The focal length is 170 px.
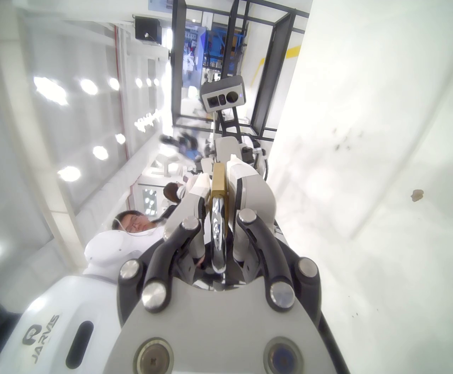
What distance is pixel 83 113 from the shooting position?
10.882 ft

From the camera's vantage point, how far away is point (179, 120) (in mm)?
1404

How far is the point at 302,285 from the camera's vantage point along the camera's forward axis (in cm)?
6.6

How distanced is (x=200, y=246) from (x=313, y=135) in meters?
0.357

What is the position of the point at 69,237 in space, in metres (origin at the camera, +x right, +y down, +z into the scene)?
(-3.079, 1.125, 3.176)

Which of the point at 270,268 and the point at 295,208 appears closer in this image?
the point at 270,268

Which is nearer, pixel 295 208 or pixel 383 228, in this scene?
pixel 383 228

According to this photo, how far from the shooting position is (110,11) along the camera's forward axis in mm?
2550

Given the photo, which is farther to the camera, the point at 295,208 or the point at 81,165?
the point at 81,165

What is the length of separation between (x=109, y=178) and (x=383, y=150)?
530.2 centimetres

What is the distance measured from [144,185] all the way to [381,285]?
5509 millimetres

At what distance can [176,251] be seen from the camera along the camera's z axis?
76mm

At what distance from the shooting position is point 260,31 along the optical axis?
2.704 m

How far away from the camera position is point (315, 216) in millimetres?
328

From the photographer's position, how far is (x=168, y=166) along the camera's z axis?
5042mm

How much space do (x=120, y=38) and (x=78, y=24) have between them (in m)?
1.029

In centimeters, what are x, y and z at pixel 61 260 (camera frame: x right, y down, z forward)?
(-341.0, 168.4, 328.1)

